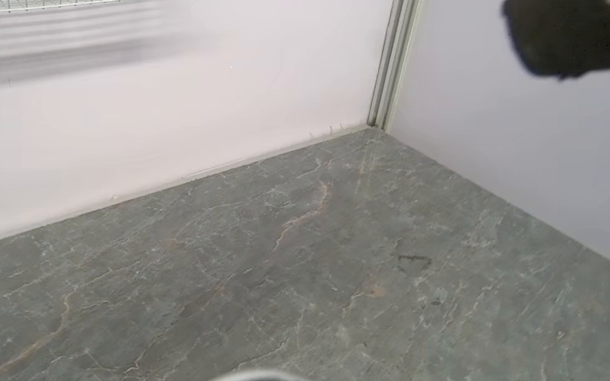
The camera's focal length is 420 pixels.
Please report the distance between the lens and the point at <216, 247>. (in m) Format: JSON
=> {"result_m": 0.514}
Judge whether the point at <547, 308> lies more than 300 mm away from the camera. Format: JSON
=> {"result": true}
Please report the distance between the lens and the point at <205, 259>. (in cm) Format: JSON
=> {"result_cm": 49.4}
